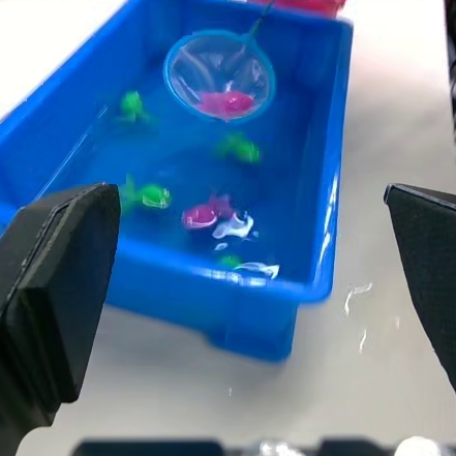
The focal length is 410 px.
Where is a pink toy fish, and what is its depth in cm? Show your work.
Pixel: (203, 216)
Opposite edges: (183, 223), (229, 203)
Apparent span = √((229 - 183)² + (223 - 203)²) = 50 px
True span ≈ 3.2 cm
Depth = focal length × true span / apparent span = 410 × 3.2 / 50 = 26.2 cm
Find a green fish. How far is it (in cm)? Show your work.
Pixel: (236, 145)
Opposite edges: (224, 140), (259, 154)
Apparent span = √((259 - 224)² + (154 - 140)²) = 38 px
True span ≈ 2.8 cm
Depth = focal length × true span / apparent span = 410 × 2.8 / 38 = 30.2 cm
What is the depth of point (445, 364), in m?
0.076
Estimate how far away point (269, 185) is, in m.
0.271
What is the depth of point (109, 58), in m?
0.280
